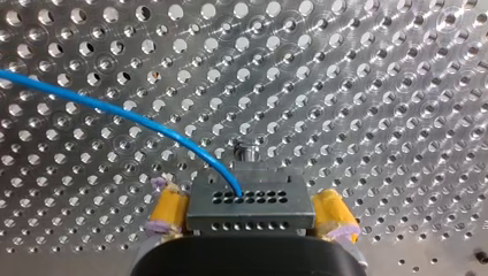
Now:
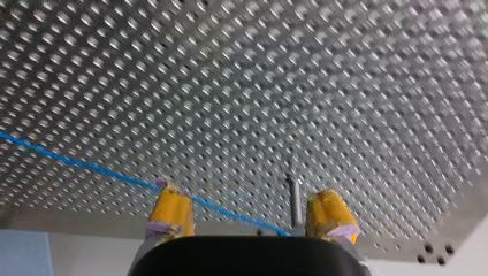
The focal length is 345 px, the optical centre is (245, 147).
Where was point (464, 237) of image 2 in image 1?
out of view
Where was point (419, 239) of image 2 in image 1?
[466, 242]
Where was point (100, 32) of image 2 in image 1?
out of view
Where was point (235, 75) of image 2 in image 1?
out of view
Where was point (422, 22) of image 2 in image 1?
out of view
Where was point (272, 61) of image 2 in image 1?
out of view
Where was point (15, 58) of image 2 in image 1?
out of view
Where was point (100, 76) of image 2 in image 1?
out of view
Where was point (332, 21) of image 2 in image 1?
out of view
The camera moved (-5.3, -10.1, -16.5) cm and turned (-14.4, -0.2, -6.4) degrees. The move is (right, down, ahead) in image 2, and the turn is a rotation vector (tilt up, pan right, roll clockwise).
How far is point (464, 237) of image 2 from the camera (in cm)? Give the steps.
Match in image 1: out of view, so can't triangulate
Estimated depth ≈ 47.5 cm
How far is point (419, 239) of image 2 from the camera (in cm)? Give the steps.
Match in image 1: (466, 242)
Lens distortion: small
Corrected for the turn = (466, 242) rotated by (14.4, 0.2, 6.4) degrees = (451, 176)
Shift in y = 176 - 239 = -63 px
Pixels from centre = 176 - 147 = 29 px
Depth = (focal length * move down - pixels from centre * move ahead) / shift = (345 * (-10.1) - 29 * (-16.5)) / (-63) = (-3484.5 - (-478.5)) / (-63) = -3006 / (-63) = 47.7 cm
